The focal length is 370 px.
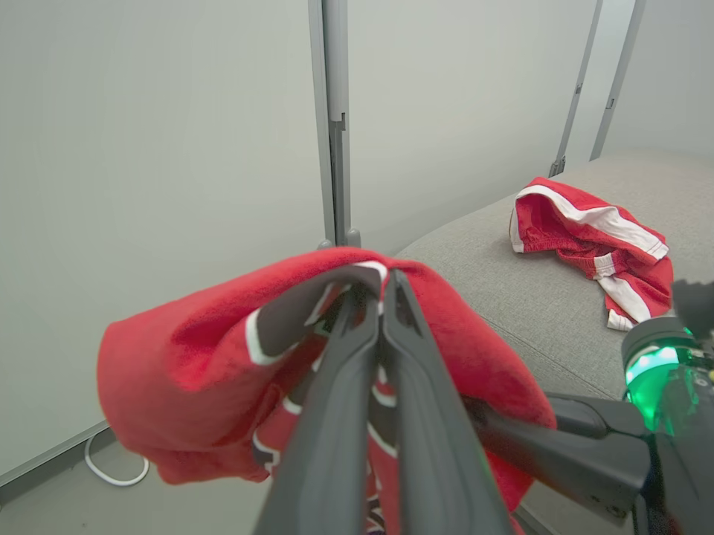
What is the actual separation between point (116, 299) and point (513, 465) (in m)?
0.62

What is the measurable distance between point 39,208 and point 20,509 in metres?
0.50

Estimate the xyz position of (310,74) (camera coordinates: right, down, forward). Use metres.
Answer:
(-0.078, -0.330, 0.616)

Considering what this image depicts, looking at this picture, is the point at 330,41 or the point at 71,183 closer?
the point at 71,183

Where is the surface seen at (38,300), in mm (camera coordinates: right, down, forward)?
(-425, 44, 510)

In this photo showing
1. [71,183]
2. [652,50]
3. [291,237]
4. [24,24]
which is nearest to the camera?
[24,24]

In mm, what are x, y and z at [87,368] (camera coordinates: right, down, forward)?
(-415, 156, 591)

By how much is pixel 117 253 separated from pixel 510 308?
1.810ft

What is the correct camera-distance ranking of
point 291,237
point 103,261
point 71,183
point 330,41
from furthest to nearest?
point 291,237, point 330,41, point 103,261, point 71,183

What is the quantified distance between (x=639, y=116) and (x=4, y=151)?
59.63 inches

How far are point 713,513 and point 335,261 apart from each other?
0.12 meters

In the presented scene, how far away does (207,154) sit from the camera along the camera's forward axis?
1.872ft

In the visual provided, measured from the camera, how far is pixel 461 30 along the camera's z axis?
2.546ft

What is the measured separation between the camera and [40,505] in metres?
0.60

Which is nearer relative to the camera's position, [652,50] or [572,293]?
[572,293]

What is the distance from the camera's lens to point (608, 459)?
103mm

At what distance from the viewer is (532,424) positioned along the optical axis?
119mm

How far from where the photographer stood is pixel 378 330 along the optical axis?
0.08 m

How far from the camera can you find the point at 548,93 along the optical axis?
112.3 centimetres

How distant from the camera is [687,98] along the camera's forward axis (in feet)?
3.09

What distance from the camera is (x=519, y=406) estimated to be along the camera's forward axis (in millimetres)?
119

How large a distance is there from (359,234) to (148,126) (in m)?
0.48
